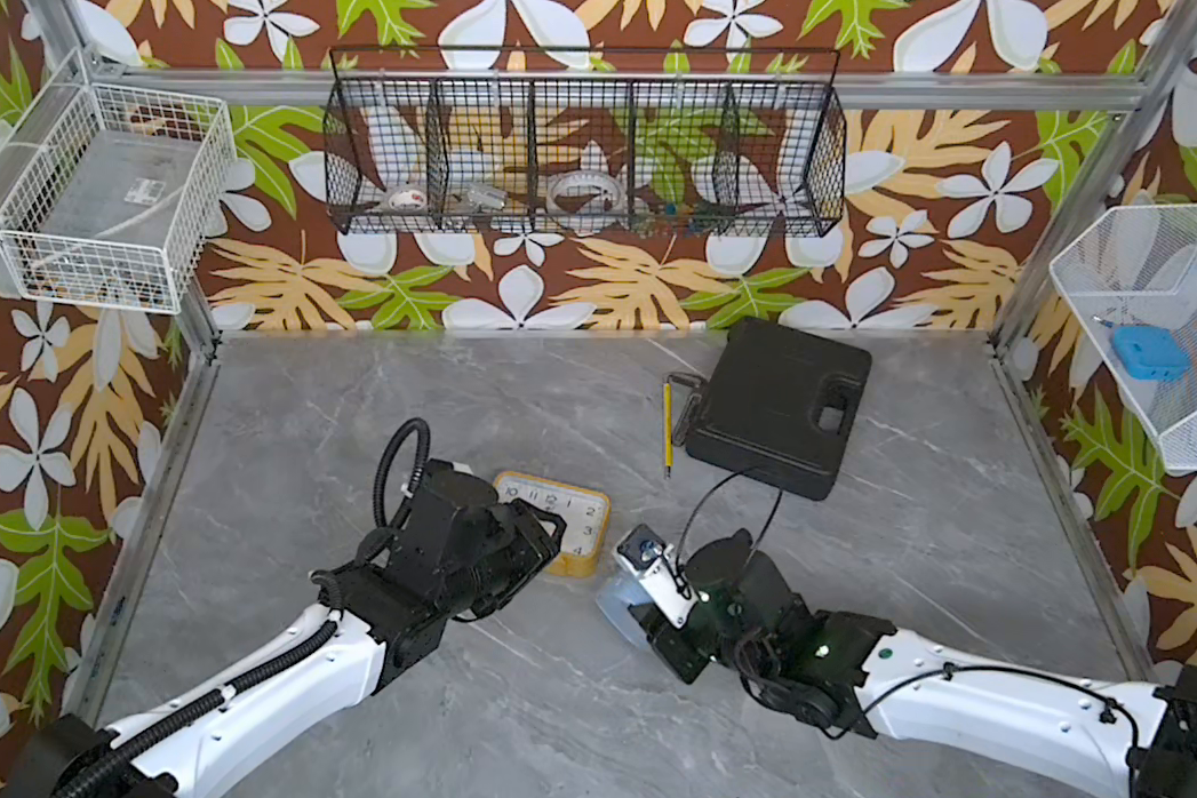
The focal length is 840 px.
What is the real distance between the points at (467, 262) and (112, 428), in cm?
49.9
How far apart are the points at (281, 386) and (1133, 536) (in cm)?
110.3
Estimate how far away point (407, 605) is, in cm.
62.0
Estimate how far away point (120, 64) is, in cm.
94.1
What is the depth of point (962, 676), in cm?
54.8
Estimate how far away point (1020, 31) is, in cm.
91.3
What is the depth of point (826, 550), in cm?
101.4
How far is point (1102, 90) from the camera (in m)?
0.953
